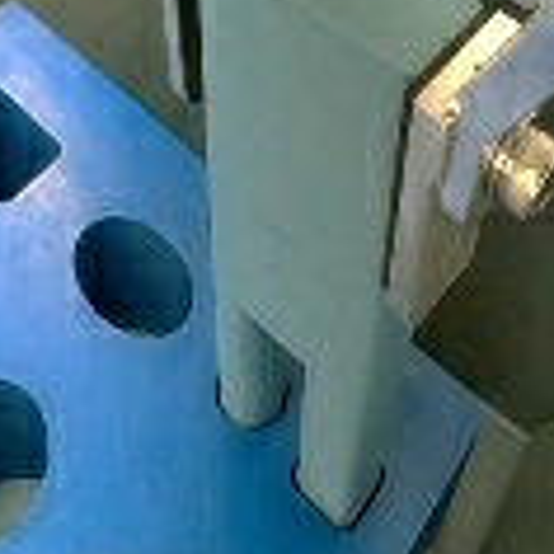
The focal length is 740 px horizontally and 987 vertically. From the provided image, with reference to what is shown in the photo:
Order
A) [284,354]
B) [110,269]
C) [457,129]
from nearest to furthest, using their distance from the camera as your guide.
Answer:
1. [457,129]
2. [284,354]
3. [110,269]

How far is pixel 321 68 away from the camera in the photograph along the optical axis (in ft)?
0.397

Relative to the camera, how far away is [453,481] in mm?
225

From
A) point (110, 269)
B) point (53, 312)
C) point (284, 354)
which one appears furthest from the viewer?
point (110, 269)

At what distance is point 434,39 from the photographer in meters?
0.112

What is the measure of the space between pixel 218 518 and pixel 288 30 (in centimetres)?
12.3

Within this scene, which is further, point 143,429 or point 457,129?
point 143,429

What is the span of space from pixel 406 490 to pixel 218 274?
80 mm

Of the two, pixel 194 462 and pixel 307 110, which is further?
pixel 194 462

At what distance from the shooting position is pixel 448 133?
0.108 meters

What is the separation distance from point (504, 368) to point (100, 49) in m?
0.214

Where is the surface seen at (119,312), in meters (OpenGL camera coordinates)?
(-0.061, -0.010, -0.286)

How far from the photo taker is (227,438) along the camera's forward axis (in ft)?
0.728

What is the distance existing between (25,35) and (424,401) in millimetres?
193

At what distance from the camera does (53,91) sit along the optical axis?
28.6cm

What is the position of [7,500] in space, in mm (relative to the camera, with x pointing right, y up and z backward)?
(-96, -59, -258)

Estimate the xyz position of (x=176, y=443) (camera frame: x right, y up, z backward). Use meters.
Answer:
(-0.030, -0.038, -0.220)

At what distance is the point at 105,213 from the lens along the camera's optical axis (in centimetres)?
26.0

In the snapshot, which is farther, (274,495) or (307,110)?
(274,495)

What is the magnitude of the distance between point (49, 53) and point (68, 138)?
0.119 ft

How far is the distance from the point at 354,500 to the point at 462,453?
44 millimetres

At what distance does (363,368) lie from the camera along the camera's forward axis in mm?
158

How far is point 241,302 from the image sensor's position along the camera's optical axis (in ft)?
0.592
